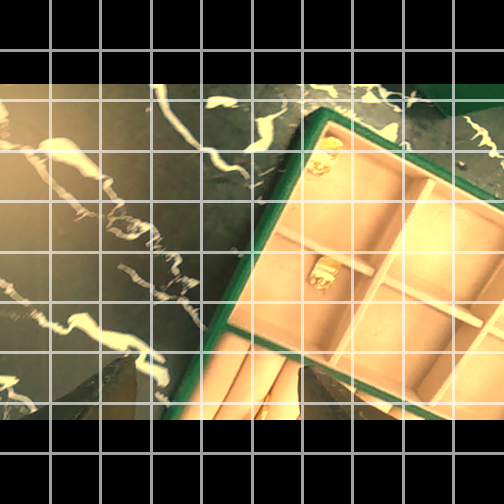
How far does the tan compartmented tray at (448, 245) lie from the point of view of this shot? About 0.200 m from the camera.
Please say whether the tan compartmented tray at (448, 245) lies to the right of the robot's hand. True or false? true
